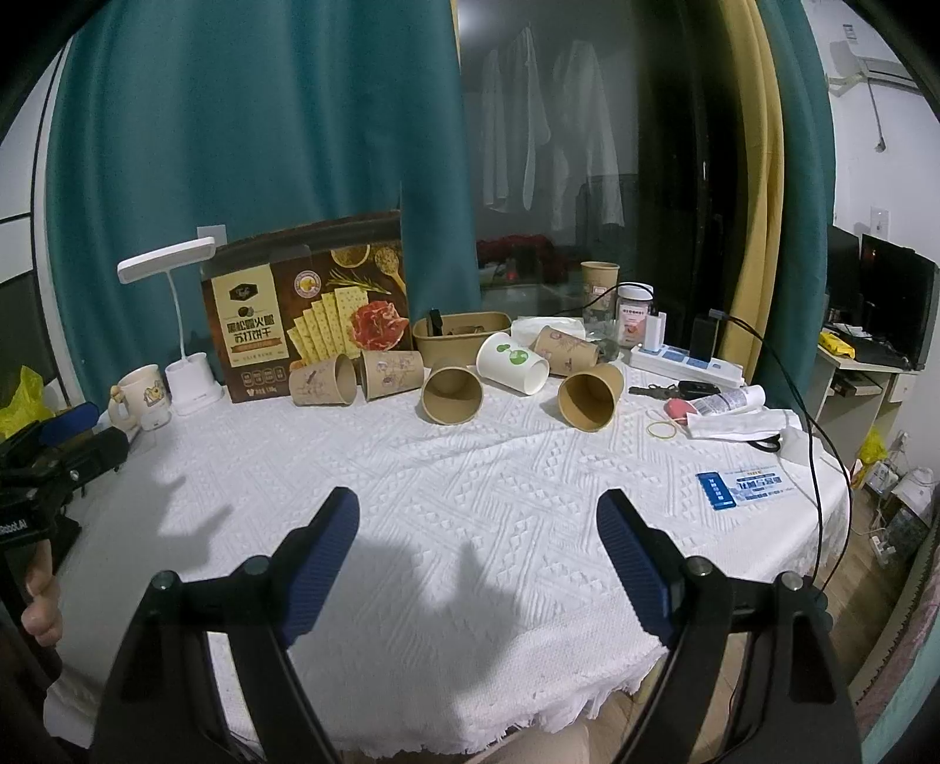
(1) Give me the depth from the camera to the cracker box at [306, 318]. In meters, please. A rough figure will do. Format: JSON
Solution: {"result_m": 0.48}
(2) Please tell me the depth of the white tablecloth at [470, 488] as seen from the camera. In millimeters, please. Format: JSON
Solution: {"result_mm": 338}
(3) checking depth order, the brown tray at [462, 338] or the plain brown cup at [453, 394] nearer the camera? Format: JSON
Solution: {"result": "plain brown cup"}
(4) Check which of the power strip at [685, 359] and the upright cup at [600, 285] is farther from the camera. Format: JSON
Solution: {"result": "upright cup"}
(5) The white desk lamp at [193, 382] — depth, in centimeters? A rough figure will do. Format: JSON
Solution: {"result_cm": 50}
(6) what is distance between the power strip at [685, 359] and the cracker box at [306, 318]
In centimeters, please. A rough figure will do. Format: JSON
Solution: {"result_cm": 58}
